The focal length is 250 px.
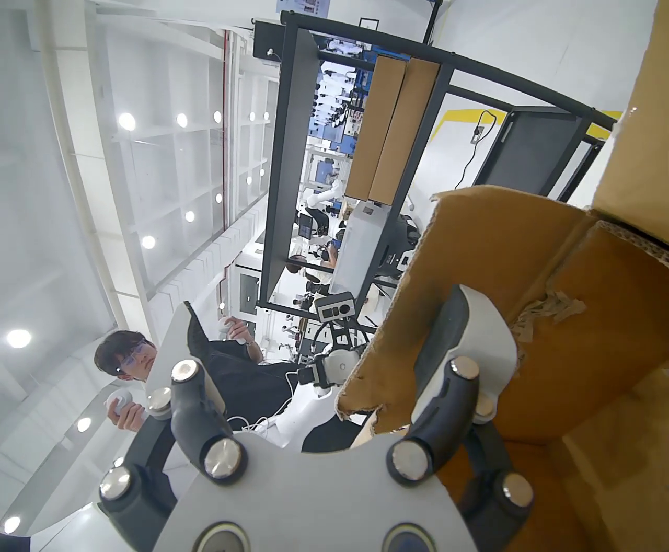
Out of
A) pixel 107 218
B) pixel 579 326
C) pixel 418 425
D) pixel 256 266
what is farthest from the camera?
pixel 256 266

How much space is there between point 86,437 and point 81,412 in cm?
38.5

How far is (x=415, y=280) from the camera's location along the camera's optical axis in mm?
129

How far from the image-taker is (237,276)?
16.265 ft

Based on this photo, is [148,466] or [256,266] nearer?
[148,466]

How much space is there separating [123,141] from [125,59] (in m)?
1.117

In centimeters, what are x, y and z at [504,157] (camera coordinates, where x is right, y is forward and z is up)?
(51.1, 73.0, 33.8)

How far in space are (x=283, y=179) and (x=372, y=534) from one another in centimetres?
69.2

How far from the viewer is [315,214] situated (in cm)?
203.1

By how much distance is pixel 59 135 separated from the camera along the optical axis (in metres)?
2.709

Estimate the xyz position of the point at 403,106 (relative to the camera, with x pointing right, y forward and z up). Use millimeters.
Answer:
(151, 528, 350)

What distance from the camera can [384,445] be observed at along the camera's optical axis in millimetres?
61

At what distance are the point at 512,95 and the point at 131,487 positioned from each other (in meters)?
1.700

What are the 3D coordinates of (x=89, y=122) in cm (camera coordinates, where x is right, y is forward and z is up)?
(-311.4, 300.1, 192.1)

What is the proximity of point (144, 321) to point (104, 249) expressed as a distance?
1.278 m

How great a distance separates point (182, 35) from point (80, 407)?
5809 mm

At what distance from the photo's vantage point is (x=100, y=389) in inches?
148.70

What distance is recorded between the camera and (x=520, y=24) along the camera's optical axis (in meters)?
1.156

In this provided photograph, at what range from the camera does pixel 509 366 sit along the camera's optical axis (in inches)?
2.96

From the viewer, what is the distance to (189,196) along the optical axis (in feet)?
15.534

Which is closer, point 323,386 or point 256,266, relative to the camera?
point 323,386

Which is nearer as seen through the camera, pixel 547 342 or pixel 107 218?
pixel 547 342

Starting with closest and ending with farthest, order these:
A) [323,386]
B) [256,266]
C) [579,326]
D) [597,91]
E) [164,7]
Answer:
[579,326], [323,386], [597,91], [164,7], [256,266]
